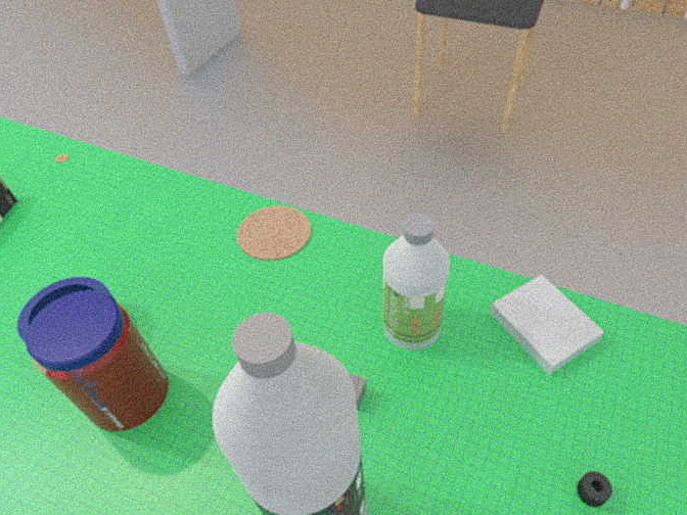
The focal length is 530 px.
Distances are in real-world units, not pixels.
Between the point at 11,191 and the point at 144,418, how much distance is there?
478mm

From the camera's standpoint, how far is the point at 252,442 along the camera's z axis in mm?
298

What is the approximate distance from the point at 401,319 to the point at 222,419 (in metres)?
0.293

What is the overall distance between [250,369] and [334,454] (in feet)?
0.276

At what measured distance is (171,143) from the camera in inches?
86.63

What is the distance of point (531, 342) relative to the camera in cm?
58.7

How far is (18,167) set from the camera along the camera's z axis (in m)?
0.877

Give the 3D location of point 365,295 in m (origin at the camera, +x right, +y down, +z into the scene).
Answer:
(0.028, 0.048, 0.670)

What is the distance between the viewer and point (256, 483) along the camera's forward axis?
1.052 ft

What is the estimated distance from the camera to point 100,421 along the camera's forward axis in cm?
55.2

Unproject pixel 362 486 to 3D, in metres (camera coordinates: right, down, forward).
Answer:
(0.016, 0.184, 0.425)

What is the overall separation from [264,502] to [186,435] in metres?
0.244

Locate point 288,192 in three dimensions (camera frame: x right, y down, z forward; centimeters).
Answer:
(-19.8, -23.8, 197.0)

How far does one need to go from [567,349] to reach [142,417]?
46.2 cm

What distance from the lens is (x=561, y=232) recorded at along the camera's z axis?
1.762 m

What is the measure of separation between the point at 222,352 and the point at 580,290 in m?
1.307

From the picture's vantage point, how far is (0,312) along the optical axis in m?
0.691

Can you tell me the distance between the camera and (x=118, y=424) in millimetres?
558
